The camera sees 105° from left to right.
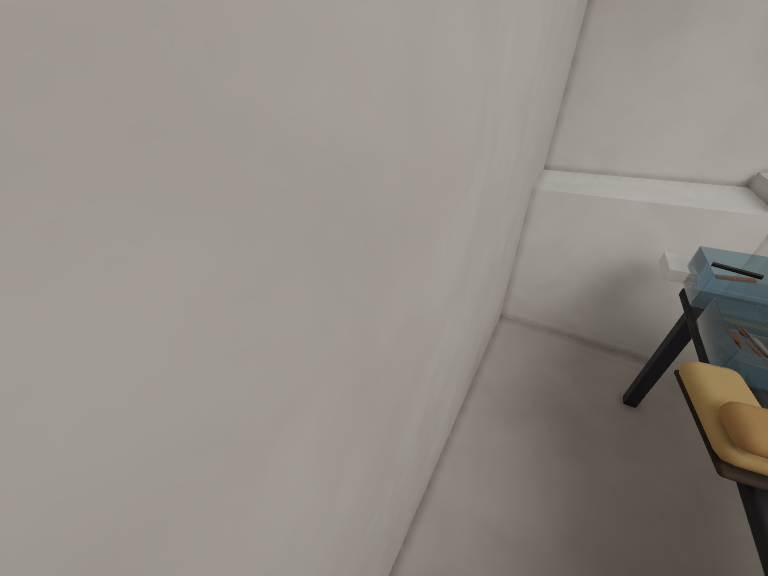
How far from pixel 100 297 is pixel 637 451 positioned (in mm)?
2102

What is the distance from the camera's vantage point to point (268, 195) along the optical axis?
8.33 inches

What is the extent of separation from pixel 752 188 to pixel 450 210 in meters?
2.112

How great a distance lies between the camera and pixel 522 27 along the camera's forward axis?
0.647 m

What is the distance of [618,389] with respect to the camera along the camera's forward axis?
1.755m

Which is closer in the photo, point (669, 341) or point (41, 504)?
point (41, 504)

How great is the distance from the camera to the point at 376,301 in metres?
0.405

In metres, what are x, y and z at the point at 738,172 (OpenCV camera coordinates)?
(1.924, -0.627, 1.592)

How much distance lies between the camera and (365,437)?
0.514 meters

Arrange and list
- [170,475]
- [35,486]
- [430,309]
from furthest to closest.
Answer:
[430,309]
[170,475]
[35,486]

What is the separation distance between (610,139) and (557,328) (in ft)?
4.112

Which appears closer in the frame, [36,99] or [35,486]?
[36,99]

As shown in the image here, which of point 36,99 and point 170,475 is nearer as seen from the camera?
point 36,99

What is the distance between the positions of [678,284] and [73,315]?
2301 mm

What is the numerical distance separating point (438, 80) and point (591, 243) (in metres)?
1.772

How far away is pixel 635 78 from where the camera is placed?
1.609m

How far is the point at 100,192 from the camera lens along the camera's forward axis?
0.442 feet

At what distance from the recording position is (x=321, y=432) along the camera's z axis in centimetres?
37.4

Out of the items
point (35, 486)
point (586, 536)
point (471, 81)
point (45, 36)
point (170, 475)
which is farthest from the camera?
point (586, 536)

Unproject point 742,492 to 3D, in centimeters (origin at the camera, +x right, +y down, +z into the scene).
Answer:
(87.4, 49.9, 71.5)

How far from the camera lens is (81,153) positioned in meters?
0.126

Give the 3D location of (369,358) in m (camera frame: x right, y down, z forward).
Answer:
(-0.022, 0.105, 0.437)

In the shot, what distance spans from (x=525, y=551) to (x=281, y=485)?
138.4cm
